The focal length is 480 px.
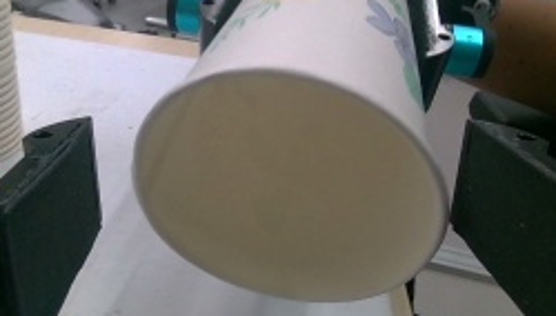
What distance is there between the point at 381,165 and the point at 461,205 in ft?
0.082

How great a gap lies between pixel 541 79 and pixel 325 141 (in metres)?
0.313

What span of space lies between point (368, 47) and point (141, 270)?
0.168 metres

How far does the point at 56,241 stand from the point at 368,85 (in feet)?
0.204

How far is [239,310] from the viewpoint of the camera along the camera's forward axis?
0.216 meters

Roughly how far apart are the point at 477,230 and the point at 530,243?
0.051 feet

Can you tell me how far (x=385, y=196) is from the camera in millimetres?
98

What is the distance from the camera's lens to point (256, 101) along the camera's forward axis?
91 millimetres

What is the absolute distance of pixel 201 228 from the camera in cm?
11.0

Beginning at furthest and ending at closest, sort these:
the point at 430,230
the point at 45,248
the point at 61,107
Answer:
the point at 61,107 → the point at 430,230 → the point at 45,248

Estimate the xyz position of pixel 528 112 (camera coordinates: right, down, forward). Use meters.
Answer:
(0.189, -0.035, 0.383)

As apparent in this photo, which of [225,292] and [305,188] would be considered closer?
[305,188]

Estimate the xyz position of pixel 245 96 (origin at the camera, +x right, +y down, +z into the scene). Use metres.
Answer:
(-0.006, -0.012, 0.091)

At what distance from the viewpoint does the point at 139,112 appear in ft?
1.205

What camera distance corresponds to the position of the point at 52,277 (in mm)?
80

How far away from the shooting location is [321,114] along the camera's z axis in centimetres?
9.0

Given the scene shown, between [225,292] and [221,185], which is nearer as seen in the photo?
[221,185]

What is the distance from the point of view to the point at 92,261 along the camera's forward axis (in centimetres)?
22.4

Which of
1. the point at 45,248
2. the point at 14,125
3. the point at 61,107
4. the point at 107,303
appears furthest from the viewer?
the point at 61,107

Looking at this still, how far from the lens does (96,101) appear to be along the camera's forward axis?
0.374m

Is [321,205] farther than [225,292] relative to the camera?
No

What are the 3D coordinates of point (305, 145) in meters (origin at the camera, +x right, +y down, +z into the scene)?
(0.005, -0.002, 0.094)

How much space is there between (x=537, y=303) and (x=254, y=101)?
0.192ft
